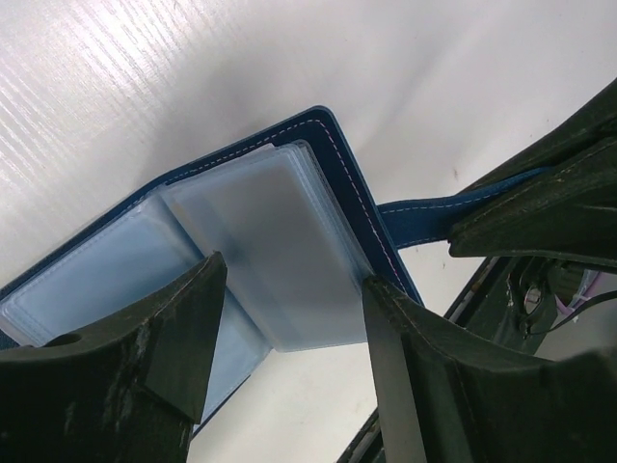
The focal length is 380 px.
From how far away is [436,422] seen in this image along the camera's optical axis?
68 millimetres

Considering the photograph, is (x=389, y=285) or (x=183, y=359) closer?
(x=183, y=359)

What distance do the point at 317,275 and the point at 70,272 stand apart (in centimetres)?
8.9

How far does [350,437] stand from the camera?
24.7 cm

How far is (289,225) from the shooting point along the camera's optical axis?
0.135 meters

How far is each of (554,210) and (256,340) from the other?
13.3 centimetres

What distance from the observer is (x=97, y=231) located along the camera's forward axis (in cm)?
13.7

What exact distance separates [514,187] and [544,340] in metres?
0.372

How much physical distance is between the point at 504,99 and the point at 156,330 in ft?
0.995

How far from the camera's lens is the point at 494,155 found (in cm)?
29.4

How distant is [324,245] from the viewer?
0.448 feet

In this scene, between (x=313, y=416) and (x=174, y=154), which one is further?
(x=313, y=416)

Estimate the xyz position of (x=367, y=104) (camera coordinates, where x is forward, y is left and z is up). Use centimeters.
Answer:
(21.0, -3.2, 7.3)

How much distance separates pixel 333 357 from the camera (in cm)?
22.6

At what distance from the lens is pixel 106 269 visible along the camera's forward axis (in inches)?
5.46

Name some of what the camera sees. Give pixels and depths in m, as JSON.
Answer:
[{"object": "pages", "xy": [280, 231], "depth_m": 0.138}]

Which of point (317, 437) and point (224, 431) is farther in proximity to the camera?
point (317, 437)

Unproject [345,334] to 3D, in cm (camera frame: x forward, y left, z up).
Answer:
(16.2, -1.5, -4.2)
